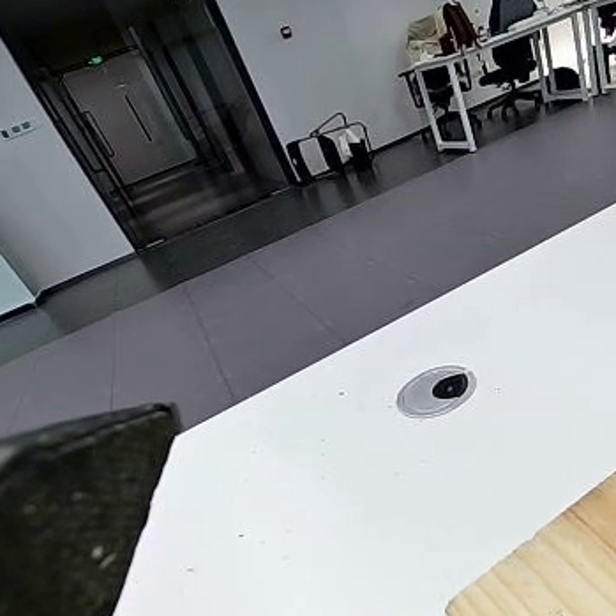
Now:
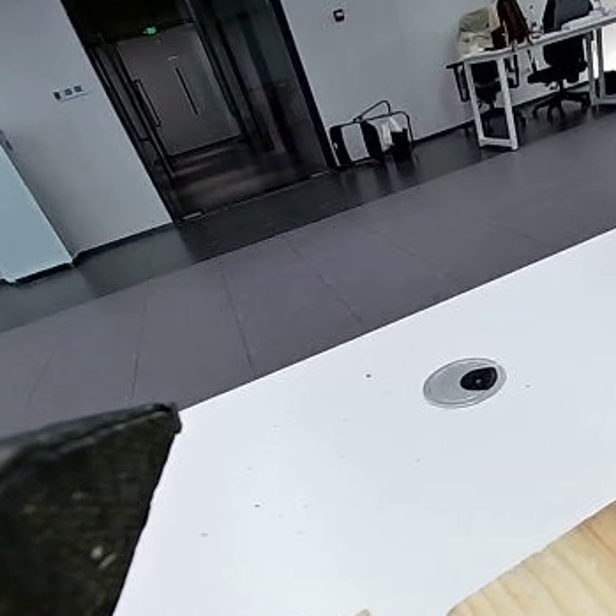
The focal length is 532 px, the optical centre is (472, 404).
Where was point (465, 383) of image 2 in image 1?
[437, 392]
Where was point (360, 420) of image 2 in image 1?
[339, 438]
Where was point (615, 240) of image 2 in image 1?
[575, 237]
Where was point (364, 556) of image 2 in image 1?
[353, 573]
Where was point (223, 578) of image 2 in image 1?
[213, 609]
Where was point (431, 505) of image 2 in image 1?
[415, 516]
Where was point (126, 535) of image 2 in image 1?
on the gripper
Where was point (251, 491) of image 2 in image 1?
[235, 519]
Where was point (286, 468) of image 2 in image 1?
[269, 493]
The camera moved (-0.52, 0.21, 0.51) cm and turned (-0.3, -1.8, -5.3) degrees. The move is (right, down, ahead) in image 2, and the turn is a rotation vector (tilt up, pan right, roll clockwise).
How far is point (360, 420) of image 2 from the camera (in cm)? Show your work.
In image 1: (339, 438)
Lens distortion: small
With the camera's turn undone = (339, 438) rotated by (0.3, 1.8, 5.3) degrees = (354, 423)
Shift in x = 354 − 360 = -6 px, too small to triangulate
Depth ≈ 39.2 cm
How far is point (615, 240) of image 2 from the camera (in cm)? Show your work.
In image 1: (575, 237)
Lens distortion: small
With the camera's turn undone = (575, 237) rotated by (0.3, 1.8, 5.3) degrees = (608, 244)
Shift in x = 608 − 615 = -7 px, too small to triangulate
Depth ≈ 59.1 cm
